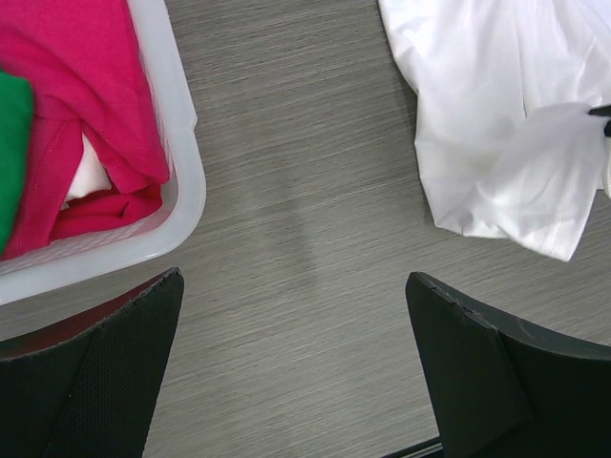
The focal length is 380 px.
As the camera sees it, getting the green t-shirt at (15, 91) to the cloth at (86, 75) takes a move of 25 millimeters to the right, 15 millimeters up and 17 millimeters forward.
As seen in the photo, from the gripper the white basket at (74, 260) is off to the left.
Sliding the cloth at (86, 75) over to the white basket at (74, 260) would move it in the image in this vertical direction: down.
